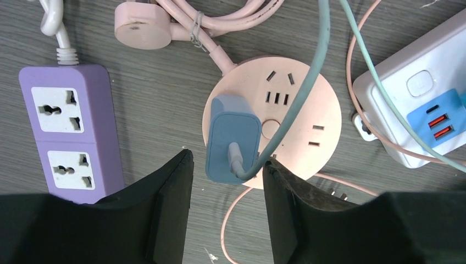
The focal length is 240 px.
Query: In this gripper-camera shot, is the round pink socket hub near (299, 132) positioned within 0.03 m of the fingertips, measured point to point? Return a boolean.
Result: False
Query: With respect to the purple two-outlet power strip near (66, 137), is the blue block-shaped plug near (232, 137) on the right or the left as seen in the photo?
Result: Right.
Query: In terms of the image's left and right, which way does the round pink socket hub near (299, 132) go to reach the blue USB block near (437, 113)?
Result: Right.
